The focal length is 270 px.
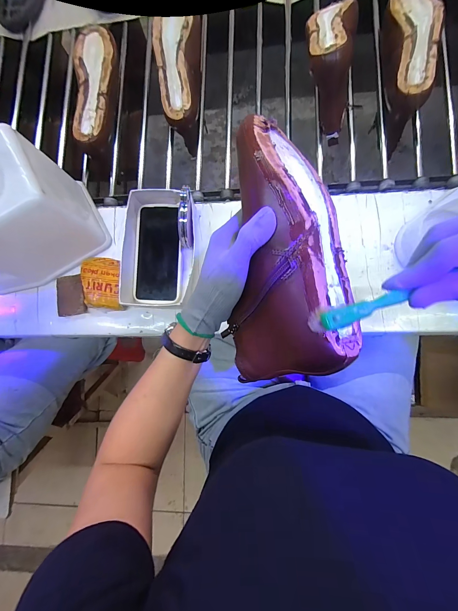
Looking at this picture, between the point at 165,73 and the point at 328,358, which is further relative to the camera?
the point at 165,73

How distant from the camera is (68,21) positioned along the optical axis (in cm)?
60.8

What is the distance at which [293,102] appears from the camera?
2.332ft

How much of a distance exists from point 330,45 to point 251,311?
45.2cm

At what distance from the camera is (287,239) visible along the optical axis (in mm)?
226

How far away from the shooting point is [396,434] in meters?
0.474

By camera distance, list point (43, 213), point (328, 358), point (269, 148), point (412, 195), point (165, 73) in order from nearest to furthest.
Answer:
point (328, 358) < point (269, 148) < point (43, 213) < point (412, 195) < point (165, 73)

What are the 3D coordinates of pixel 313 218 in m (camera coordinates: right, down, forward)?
(0.072, -0.075, 0.232)

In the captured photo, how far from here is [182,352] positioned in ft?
0.903

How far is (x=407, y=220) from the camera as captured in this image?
44.3cm

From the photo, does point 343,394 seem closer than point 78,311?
No

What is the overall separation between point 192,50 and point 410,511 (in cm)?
72.1

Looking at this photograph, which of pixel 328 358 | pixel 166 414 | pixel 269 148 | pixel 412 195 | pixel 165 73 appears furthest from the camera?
pixel 165 73

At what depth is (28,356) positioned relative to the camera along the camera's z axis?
23.38 inches

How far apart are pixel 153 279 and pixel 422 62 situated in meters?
0.568

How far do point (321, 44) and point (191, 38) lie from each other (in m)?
0.236

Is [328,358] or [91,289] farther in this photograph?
[91,289]

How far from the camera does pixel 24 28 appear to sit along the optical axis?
2.010 ft

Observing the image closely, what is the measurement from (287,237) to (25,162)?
0.349 meters

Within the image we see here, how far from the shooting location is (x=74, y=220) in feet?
1.337

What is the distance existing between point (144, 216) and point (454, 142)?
568 millimetres

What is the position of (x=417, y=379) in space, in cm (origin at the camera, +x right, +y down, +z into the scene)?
(59.1, 23.2, 84.9)

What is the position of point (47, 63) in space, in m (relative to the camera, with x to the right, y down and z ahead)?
(-0.403, -0.537, 0.602)
